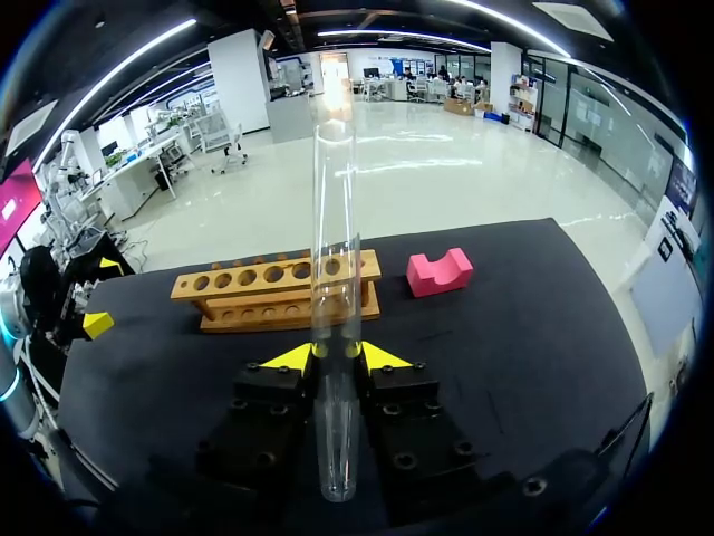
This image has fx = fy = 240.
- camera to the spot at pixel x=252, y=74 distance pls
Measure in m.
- 3.300 m from the camera.
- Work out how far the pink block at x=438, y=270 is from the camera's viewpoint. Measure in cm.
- The depth is 29.4 cm.
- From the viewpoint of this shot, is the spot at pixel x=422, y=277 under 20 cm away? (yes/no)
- no
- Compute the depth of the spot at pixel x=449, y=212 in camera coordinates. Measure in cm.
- Looks like 181.9 cm.
